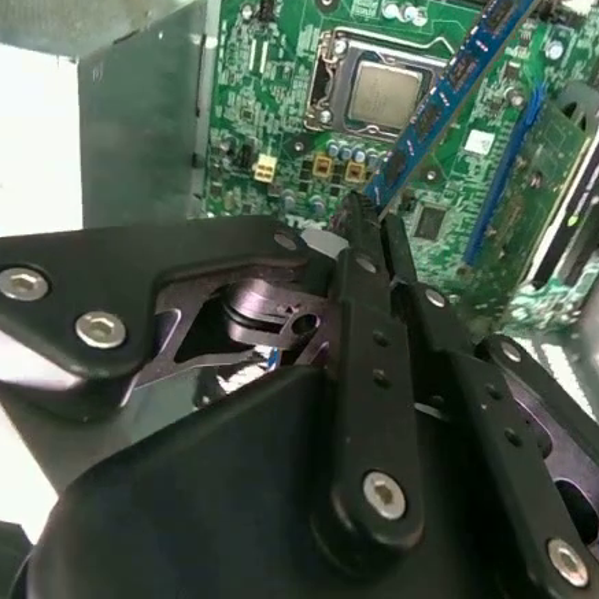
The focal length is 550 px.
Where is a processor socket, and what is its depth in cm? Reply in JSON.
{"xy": [377, 93], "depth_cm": 27.5}
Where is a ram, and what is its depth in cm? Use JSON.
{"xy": [459, 71], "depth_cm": 17.1}
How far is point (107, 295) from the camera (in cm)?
7.9
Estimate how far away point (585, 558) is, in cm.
6.9
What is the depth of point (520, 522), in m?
0.070
